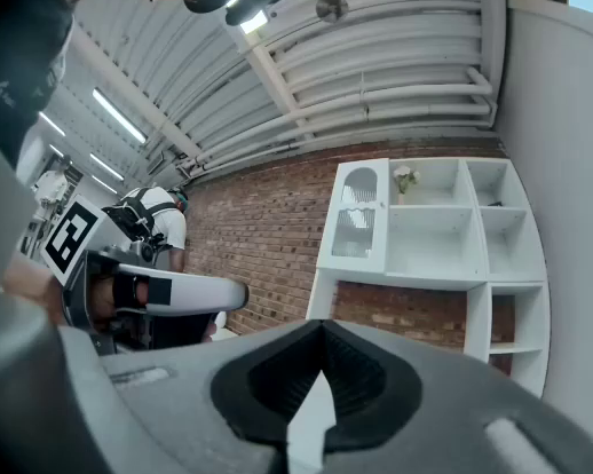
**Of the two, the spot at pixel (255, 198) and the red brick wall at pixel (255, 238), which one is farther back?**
The spot at pixel (255, 198).

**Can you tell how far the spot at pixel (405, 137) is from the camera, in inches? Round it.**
49 inches.

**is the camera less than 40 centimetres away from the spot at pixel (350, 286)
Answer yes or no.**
No.

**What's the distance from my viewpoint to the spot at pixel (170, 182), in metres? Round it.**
3.49 metres.

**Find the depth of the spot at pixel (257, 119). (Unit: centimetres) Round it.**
197 centimetres.

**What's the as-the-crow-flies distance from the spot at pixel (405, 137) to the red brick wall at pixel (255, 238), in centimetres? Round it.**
167 centimetres.

